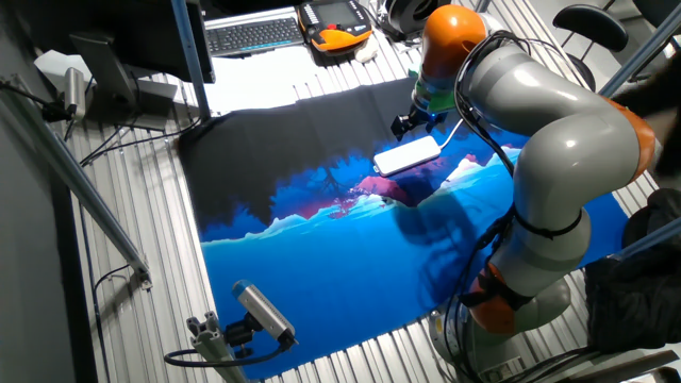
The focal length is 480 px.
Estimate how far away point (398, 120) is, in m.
1.25
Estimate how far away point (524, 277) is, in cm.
89.2
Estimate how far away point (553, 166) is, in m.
0.70
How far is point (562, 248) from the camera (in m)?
0.82
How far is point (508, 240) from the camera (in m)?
0.92
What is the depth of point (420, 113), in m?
1.20
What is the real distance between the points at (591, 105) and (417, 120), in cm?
52.2
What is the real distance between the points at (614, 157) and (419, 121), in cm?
59.4
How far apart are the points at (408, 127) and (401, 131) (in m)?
0.02
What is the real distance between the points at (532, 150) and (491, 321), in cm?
39.4
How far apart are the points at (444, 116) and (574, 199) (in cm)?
60.0
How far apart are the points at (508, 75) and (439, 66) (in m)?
0.20
